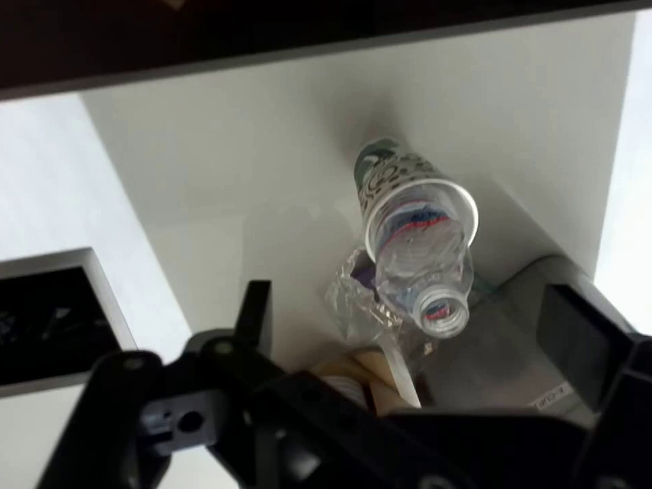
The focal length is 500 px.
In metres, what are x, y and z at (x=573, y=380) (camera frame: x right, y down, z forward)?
(0.069, 0.038, 0.141)

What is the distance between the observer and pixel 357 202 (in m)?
0.51

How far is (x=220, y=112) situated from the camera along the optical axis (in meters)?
0.44

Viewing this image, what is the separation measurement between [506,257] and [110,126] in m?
0.43

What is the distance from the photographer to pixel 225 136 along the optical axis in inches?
17.71

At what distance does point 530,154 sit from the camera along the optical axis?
0.50m

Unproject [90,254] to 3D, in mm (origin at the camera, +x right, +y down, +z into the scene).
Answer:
(-240, 10, 502)

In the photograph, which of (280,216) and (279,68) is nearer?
(279,68)

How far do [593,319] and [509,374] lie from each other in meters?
0.41

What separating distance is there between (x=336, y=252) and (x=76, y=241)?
10.46 inches

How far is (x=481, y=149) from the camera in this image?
0.49 metres

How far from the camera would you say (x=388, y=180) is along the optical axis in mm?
387

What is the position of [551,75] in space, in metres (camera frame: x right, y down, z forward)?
(0.203, -0.153, 0.458)

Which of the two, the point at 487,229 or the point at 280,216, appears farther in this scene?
the point at 487,229

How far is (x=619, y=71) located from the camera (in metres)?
0.47

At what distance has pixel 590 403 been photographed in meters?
0.14

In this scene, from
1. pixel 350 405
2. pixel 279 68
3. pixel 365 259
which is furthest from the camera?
pixel 365 259

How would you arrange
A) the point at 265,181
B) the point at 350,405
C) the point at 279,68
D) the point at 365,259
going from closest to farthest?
1. the point at 350,405
2. the point at 279,68
3. the point at 265,181
4. the point at 365,259

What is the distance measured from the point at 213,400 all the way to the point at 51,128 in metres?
0.40

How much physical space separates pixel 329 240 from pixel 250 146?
13.4 centimetres

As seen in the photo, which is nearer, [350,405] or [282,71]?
[350,405]

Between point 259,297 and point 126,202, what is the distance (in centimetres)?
37.7

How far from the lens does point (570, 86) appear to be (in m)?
0.47
